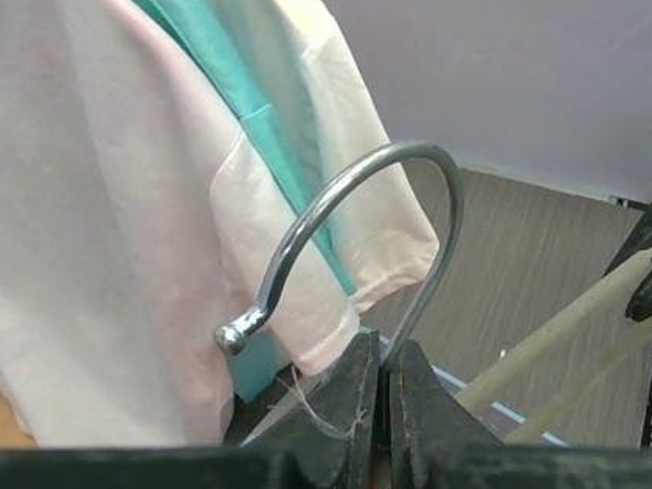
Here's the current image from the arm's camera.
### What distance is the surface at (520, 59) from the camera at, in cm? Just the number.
75.6

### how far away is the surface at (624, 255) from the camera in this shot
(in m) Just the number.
0.195

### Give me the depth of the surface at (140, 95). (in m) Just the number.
0.320

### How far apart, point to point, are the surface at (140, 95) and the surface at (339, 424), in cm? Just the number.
27.0

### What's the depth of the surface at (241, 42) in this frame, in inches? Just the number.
13.5

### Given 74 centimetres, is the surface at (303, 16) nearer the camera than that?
Yes

